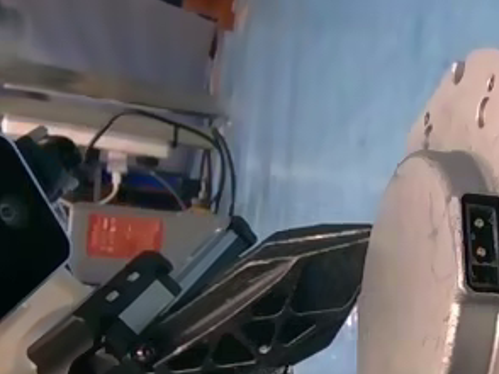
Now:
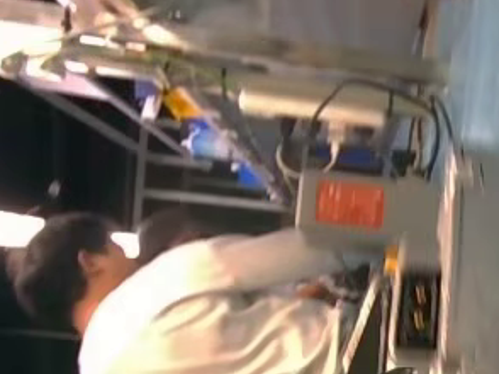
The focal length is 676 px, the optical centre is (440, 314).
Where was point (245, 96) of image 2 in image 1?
[8, 121]
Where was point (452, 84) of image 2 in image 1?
[234, 118]
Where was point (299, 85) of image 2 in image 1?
[70, 114]
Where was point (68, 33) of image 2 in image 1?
out of view
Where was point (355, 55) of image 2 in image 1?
[132, 85]
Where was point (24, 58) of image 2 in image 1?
out of view
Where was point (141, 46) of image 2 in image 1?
out of view
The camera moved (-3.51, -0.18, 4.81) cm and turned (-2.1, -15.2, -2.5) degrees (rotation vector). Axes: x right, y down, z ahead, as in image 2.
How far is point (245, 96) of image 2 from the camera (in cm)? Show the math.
In image 1: (8, 121)
Lens distortion: too large to triangulate
Depth ≈ 91.8 cm
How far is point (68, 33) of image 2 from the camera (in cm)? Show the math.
In image 1: out of view, so can't triangulate
Depth ≈ 76.3 cm
